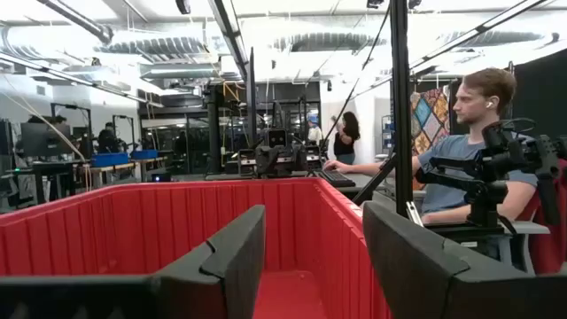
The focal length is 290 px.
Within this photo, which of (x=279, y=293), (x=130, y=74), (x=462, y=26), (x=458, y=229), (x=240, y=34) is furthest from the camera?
(x=130, y=74)

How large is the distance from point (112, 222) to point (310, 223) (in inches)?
14.66

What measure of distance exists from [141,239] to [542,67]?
10.530 feet

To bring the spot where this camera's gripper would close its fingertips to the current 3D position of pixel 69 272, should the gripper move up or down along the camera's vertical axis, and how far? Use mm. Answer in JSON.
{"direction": "down", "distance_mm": 143}

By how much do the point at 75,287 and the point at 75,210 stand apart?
1.666ft

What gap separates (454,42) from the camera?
12.680ft

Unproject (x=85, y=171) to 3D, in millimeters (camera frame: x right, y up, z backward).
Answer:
(-2572, -118, -3648)

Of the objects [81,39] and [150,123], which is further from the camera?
[150,123]

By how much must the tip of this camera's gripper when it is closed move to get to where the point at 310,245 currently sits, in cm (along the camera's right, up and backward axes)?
(3.8, -14.5, -45.2)

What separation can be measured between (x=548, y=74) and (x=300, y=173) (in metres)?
2.808

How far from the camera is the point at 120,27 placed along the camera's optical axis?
3.918 m

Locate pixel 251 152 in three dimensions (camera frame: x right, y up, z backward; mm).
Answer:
(-76, 21, -627)

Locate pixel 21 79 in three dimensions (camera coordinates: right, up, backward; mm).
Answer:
(-4256, 1337, -4575)

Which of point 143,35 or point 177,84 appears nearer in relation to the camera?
point 143,35

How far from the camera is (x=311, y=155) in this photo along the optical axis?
2.109 ft

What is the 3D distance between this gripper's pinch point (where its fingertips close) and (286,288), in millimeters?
476

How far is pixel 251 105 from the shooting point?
127.9 cm

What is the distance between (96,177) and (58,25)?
2077 millimetres

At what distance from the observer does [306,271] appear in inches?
23.08

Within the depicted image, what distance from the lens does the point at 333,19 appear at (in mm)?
3839

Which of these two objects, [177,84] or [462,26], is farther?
[177,84]

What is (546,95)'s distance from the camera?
235.9cm

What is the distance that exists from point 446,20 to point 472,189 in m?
3.907

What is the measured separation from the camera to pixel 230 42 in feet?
10.234

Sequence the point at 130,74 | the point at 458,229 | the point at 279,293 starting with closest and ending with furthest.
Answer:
the point at 279,293 < the point at 458,229 < the point at 130,74

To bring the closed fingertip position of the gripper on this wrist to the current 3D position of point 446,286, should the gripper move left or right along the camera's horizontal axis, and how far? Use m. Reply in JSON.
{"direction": "right", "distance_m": 0.023}

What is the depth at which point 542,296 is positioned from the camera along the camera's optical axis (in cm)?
3.8
